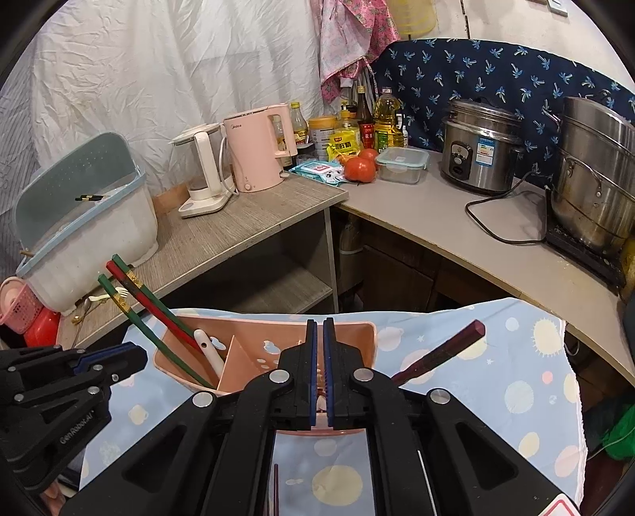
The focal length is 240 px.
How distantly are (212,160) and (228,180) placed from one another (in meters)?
0.10

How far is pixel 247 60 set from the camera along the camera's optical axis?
58.5 cm

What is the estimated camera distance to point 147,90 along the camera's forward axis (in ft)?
1.39

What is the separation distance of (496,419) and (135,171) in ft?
2.62

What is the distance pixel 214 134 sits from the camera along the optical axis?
1.763 ft

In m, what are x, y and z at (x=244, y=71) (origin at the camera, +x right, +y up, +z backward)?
(-0.252, 0.657, -0.605)

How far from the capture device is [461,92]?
637 mm

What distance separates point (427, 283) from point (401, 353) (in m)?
0.43

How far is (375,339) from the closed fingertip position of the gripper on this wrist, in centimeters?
6.2

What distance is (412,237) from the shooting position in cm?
47.3

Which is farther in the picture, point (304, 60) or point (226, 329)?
point (304, 60)

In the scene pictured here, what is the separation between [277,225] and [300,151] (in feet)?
1.33

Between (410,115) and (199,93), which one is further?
(410,115)

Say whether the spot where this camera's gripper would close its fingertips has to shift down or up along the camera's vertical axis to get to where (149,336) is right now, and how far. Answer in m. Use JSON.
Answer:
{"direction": "down", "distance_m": 0.024}

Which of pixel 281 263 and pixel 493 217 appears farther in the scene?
pixel 281 263

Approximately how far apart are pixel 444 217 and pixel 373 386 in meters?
0.53

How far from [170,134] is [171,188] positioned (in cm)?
17.4

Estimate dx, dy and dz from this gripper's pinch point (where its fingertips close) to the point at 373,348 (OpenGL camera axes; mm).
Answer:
(39, -25, -46)

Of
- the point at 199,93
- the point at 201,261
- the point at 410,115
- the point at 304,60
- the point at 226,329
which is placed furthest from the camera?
the point at 410,115

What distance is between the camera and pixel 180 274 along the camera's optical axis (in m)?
0.41

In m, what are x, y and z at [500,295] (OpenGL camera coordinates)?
(0.348, -0.055, -0.378)

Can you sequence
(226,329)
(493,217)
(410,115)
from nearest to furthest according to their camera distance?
(226,329), (493,217), (410,115)

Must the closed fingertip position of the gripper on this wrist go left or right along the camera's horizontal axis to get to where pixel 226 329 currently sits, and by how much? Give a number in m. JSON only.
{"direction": "left", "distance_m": 0.088}

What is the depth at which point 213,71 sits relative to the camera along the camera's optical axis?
0.54 m

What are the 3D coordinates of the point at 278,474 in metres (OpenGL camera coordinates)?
(-0.046, -0.232, -0.200)

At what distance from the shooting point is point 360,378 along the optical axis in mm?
74

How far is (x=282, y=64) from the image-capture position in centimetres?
65.7
